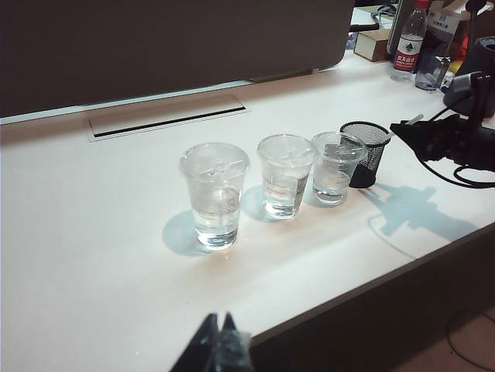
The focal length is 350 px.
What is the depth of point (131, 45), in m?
0.833
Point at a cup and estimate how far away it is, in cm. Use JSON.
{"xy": [213, 168], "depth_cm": 46.5}
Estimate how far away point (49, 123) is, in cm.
82.5
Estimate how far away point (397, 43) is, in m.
1.167
